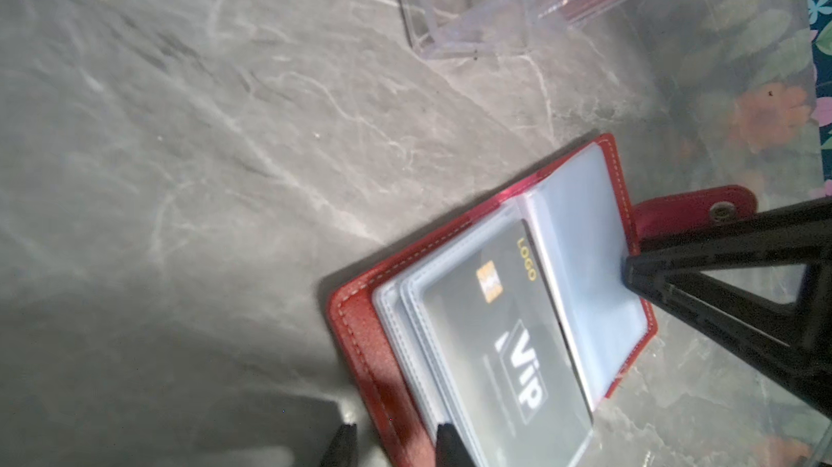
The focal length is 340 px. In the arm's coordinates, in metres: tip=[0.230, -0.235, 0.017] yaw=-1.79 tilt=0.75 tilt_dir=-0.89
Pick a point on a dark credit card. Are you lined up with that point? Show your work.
Dark credit card: at (505, 353)
Going straight down, the gripper lands at: (387, 438)
Gap right in the picture ≈ 0.042 m
Gap up in the picture ≈ 0.019 m
Picture right, in the arm's axes = (cos(yaw), sin(yaw)) = (cos(-1.79), sin(-1.79)) = (-0.217, -0.976)
Picture up, in the arm's axes = (-sin(yaw), cos(yaw)) = (0.976, -0.217)
Move = gap right × picture right + gap up × picture up = 0.042 × (-0.217, -0.976) + 0.019 × (0.976, -0.217) = (0.009, -0.045) m
Target = tip + move = (0.230, -0.235) + (0.009, -0.045) = (0.239, -0.280) m
Length of the move = √(0.009² + (-0.045)²) = 0.046 m
Lined up (within 0.02 m)? 0.046 ≥ 0.02, so no
